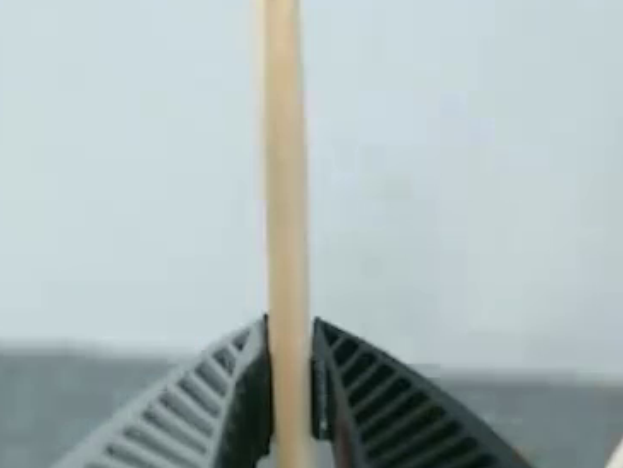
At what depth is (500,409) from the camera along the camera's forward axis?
1.606ft

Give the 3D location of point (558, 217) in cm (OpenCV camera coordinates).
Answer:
(16.2, -1.0, 49.5)

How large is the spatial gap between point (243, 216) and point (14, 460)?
7.36 inches

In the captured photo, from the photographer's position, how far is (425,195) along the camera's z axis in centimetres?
48.5

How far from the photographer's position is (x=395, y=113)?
17.86 inches

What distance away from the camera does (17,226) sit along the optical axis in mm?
494

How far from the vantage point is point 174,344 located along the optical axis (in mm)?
526

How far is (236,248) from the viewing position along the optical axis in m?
0.51

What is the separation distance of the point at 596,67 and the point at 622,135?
2.00 inches

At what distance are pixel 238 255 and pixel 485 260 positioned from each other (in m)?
0.17

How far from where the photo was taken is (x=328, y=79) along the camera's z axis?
44.2 centimetres

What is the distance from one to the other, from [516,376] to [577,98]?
0.622ft

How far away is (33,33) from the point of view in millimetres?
424

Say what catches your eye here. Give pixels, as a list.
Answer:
- single chopstick (277, 183)

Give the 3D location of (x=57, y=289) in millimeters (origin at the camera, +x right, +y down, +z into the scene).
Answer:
(-167, 36, 522)
